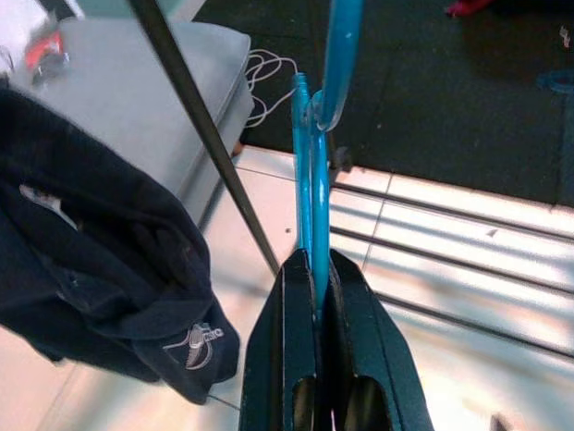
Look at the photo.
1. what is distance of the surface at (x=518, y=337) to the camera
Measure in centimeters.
74.3cm
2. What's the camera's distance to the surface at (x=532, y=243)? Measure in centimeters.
83.5cm
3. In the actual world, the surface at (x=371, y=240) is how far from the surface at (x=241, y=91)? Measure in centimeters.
46.2cm
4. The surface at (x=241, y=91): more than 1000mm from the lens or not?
no
